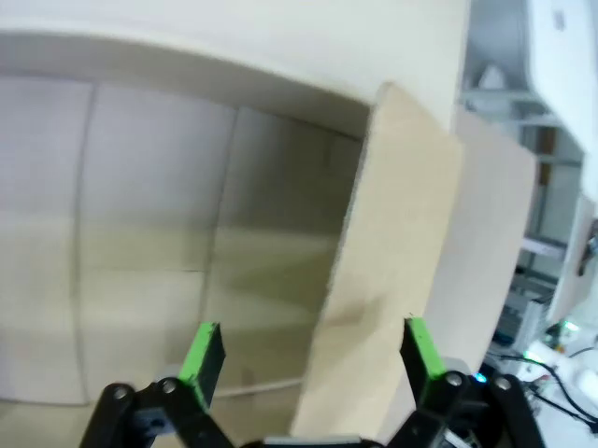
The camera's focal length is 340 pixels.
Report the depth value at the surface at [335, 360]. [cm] 14.4
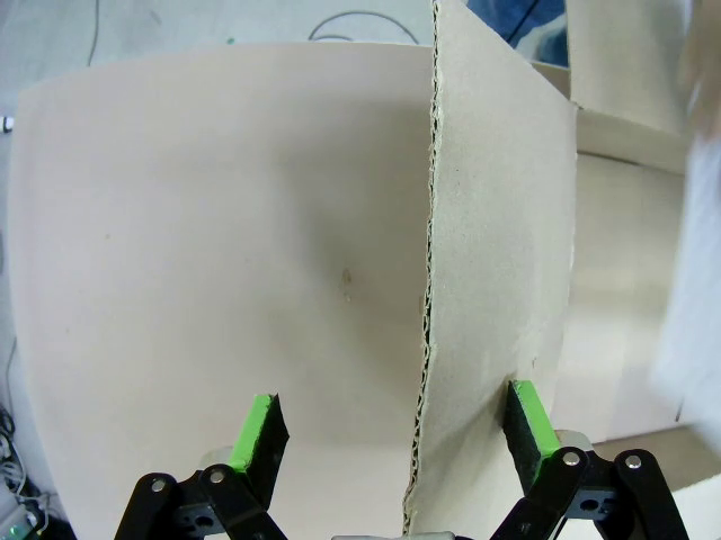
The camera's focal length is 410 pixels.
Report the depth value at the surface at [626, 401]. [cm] 30.6
